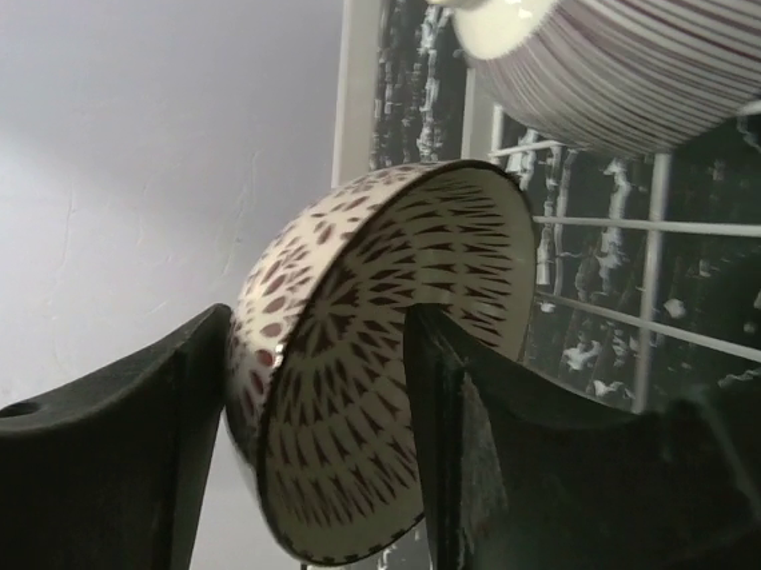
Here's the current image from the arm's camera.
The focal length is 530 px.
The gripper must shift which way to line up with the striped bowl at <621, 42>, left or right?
right

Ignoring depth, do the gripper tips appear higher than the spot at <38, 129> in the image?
no

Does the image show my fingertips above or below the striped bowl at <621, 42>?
below

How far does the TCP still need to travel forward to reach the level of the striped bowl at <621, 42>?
approximately 1.5 centimeters

